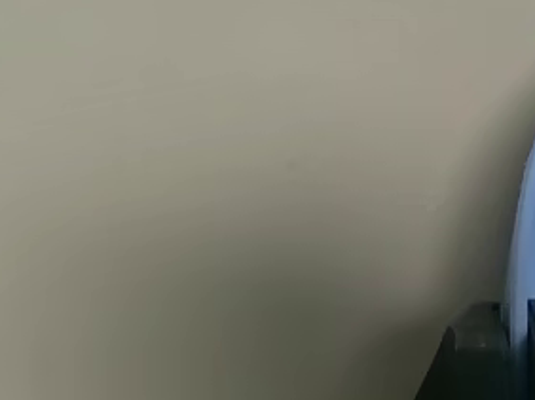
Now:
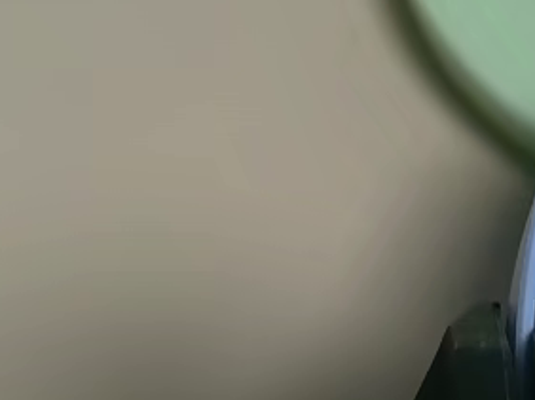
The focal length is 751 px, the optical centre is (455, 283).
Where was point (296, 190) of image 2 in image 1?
out of view
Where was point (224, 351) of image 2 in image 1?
[445, 63]
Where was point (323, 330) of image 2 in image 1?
out of view
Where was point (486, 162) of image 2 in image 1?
out of view
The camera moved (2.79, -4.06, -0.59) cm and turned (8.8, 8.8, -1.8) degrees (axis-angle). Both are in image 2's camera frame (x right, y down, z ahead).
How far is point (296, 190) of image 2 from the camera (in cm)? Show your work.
In image 1: out of view, so can't triangulate
Depth by eye ≈ 20.7 cm
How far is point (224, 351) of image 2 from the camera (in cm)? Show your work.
In image 1: (445, 63)
Lens distortion: small
Corrected for the turn = (445, 63) rotated by (-8.8, -8.8, 1.8) degrees = (336, 180)
Parallax in y = 180 - 351 = -171 px
Pixels from centre = 180 - 283 = -103 px
Depth = (focal length * move down - pixels from centre * move ahead) / parallax = (751 * (-4.06) - (-103) * (-0.59)) / (-171) = (-3049.06 - 60.77) / (-171) = -3109.83 / (-171) = 18.2 cm
